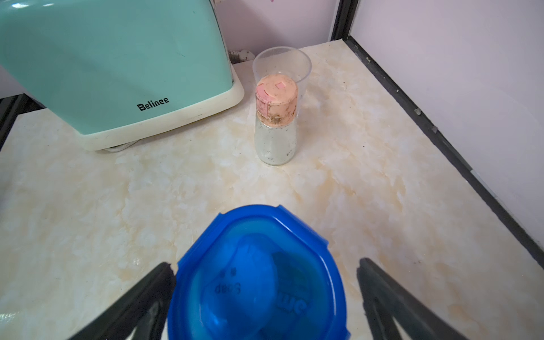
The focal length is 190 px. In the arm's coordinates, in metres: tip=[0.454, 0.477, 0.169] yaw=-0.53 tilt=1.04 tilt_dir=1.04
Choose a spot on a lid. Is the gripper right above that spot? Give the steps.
Lid: at (259, 287)
Where the gripper would land: (266, 272)
Offset right in the picture ~ -0.004 m
Offset up in the picture ~ -0.006 m
Picture right, in the arm's axes = (cos(yaw), sin(yaw)) = (cos(-0.53), sin(-0.53)) = (0.863, -0.506)
Picture up, in the arm's axes = (-sin(yaw), cos(yaw)) = (0.506, 0.863)
Move = offset right * picture right + offset up * picture up = -0.004 * (0.863, -0.506) + (-0.006) * (0.506, 0.863) = (-0.006, -0.003) m
New position = tip + move = (0.454, 0.477) + (-0.006, -0.003) = (0.448, 0.474) m
Distance to move = sqrt((-0.006)**2 + (-0.003)**2) = 0.007 m
Lined up (within 0.02 m)? 0.007 < 0.02, so yes
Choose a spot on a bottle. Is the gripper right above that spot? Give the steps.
Bottle: at (276, 91)
Where the gripper would land: (266, 272)
Offset right in the picture ~ 0.010 m
Offset up in the picture ~ 0.165 m
Picture right, in the arm's axes = (cos(yaw), sin(yaw)) = (cos(-0.53), sin(-0.53)) = (0.863, -0.506)
Picture up, in the arm's axes = (-sin(yaw), cos(yaw)) = (0.506, 0.863)
Move = offset right * picture right + offset up * picture up = 0.010 * (0.863, -0.506) + 0.165 * (0.506, 0.863) = (0.092, 0.137) m
New position = tip + move = (0.454, 0.477) + (0.092, 0.137) = (0.546, 0.614) m
Distance to move = sqrt(0.092**2 + 0.137**2) = 0.165 m
Lined up (within 0.02 m)? 0.165 >= 0.02, so no
